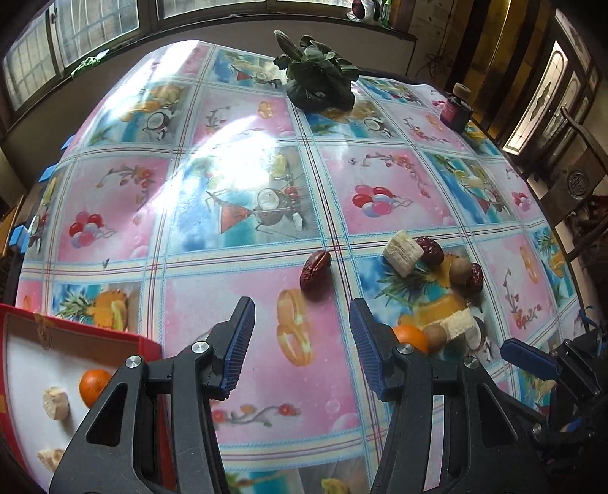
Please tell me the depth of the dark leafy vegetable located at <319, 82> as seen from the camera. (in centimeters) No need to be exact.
About 28 cm.
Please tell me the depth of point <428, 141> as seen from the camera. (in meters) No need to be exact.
About 0.29 m.
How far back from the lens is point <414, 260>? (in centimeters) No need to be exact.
About 16 cm.
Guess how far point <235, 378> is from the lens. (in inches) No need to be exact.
About 3 in.
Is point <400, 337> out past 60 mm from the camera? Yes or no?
Yes.
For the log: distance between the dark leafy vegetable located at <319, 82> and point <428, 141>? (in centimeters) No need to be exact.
About 19 cm.
